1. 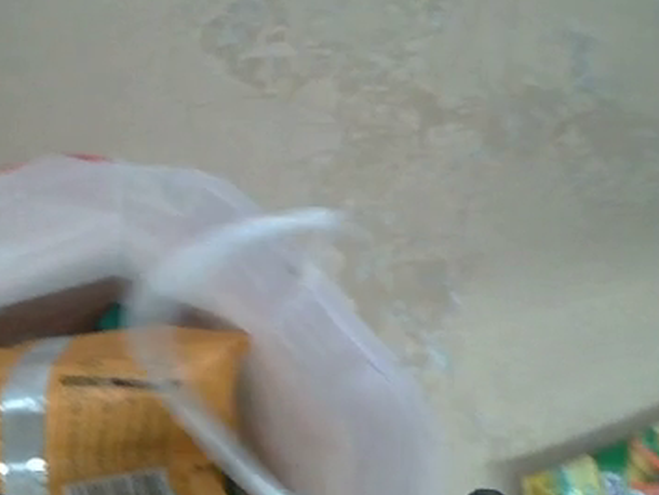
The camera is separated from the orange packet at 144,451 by 287 millimeters.
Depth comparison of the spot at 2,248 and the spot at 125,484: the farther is the spot at 125,484.
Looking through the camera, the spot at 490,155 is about 533 millimeters away.
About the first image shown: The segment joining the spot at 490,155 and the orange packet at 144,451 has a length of 342 millimeters.
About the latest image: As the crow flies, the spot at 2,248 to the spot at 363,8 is 385 millimeters.
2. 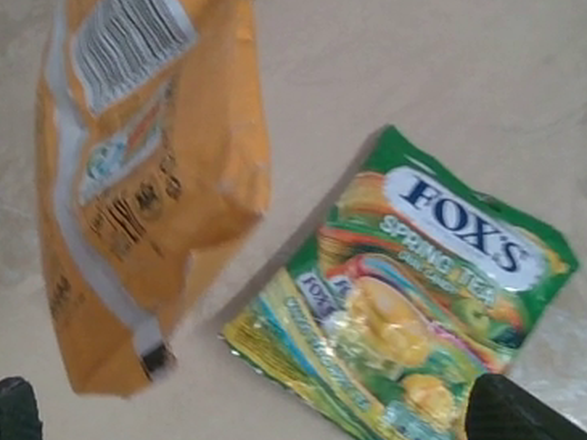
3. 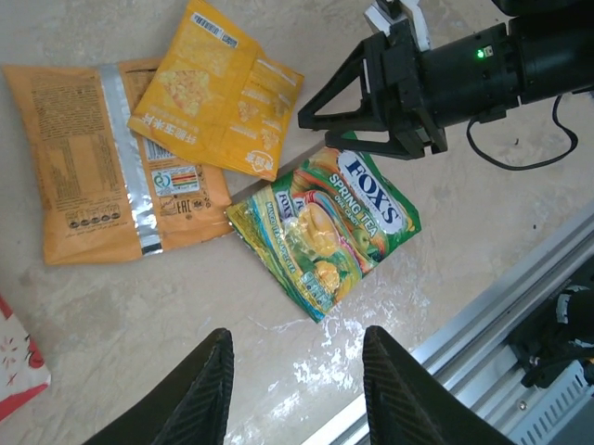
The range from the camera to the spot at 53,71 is 296 millimeters.
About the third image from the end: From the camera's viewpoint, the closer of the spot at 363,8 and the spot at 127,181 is the spot at 127,181.
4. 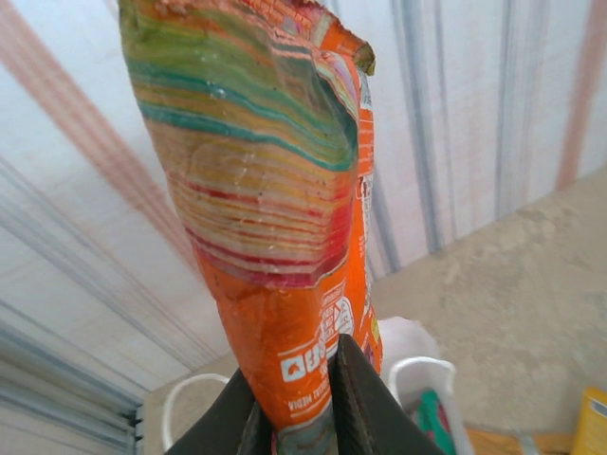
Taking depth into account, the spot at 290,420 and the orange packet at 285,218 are 38 millimeters apart.
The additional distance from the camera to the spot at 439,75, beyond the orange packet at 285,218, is 393 millimeters.
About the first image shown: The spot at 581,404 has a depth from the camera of 487 millimeters.
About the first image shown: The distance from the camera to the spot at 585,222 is 534 millimeters.
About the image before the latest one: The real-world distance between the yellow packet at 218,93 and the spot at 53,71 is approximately 135 millimeters.
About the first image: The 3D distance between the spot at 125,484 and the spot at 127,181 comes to 129 millimeters.
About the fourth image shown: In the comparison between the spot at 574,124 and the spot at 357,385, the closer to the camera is the spot at 357,385.
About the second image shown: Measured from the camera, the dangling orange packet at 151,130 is 146 millimeters away.
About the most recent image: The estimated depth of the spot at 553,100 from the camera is 538 millimeters.
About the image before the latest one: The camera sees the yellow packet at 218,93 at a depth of 330 millimeters.
